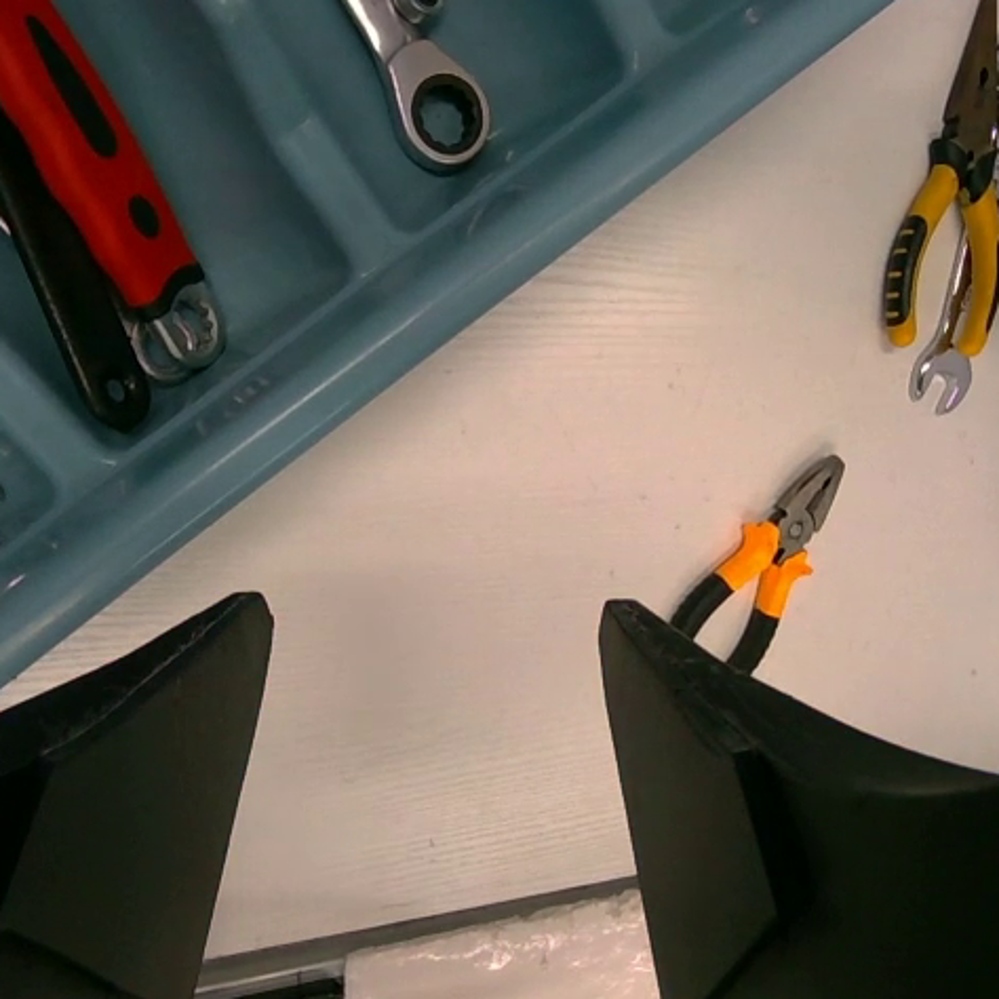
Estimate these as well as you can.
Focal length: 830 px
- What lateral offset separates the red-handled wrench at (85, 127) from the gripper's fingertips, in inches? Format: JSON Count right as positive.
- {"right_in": -4.4}
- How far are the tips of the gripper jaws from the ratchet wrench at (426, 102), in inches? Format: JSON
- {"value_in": 9.2}
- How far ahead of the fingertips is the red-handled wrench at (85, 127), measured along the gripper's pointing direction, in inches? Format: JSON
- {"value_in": 6.5}
